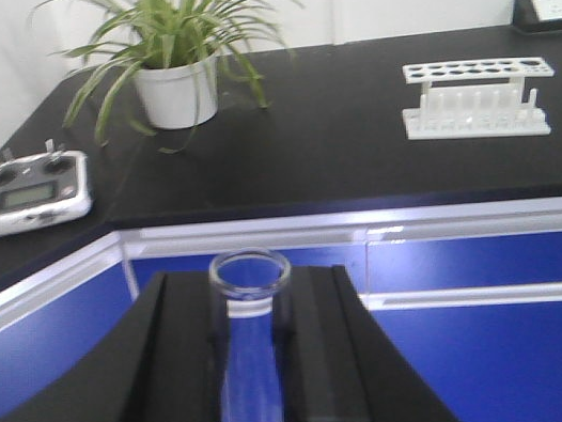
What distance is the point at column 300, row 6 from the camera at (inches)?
51.1
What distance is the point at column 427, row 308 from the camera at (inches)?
36.1
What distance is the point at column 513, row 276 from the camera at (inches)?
34.5
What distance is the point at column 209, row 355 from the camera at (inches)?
3.5
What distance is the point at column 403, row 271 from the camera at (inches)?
34.3
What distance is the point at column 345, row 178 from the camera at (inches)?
31.7
